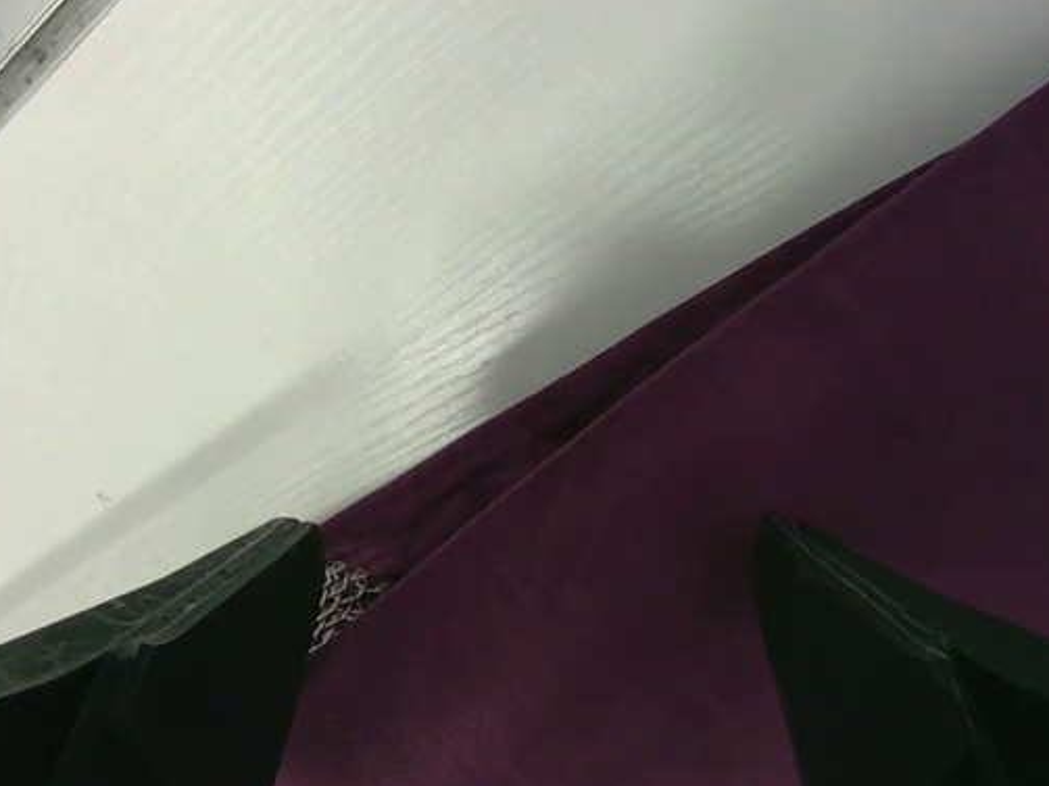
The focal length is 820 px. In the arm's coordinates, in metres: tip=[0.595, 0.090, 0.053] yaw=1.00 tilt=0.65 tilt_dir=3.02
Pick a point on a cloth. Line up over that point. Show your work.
Cloth: at (816, 449)
Going straight down, the gripper lands at: (521, 527)
Offset right in the image ~ 0.049 m
Offset up in the image ~ 0.016 m
Image right, in the arm's axes = (cos(yaw), sin(yaw)) = (cos(1.00), sin(1.00)) = (0.540, 0.841)
Image up, in the arm's axes = (-sin(yaw), cos(yaw)) = (-0.841, 0.540)
Move = offset right * image right + offset up * image up = 0.049 * (0.540, 0.841) + 0.016 * (-0.841, 0.540) = (0.013, 0.050) m
Target = tip + move = (0.595, 0.090) + (0.013, 0.050) = (0.608, 0.140) m
Distance to move = sqrt(0.013**2 + 0.050**2) = 0.052 m
Lined up before moving (within 0.02 m)? 0.052 >= 0.02, so no
